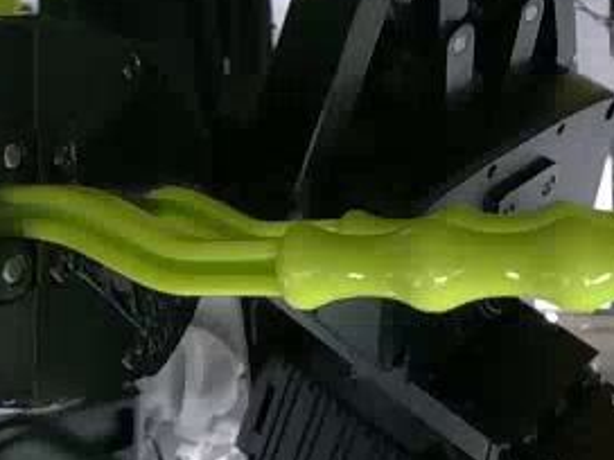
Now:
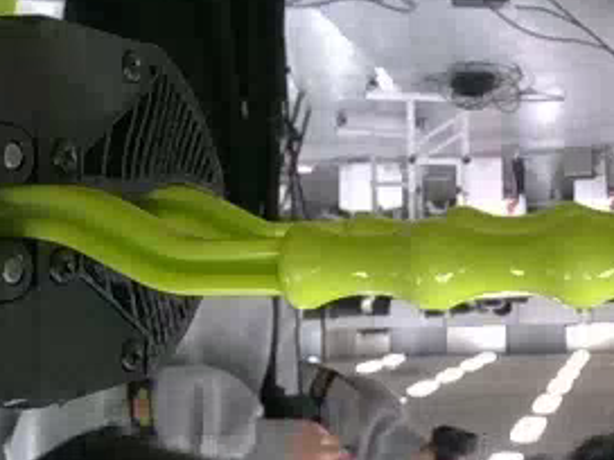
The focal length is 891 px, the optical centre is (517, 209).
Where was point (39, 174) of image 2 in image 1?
on the gripper
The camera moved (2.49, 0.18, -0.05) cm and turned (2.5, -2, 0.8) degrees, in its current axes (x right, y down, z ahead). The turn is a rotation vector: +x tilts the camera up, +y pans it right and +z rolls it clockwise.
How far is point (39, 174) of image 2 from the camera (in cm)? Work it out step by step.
Match in image 1: it moves with the camera, so can't triangulate
Estimated depth ≈ 15.6 cm
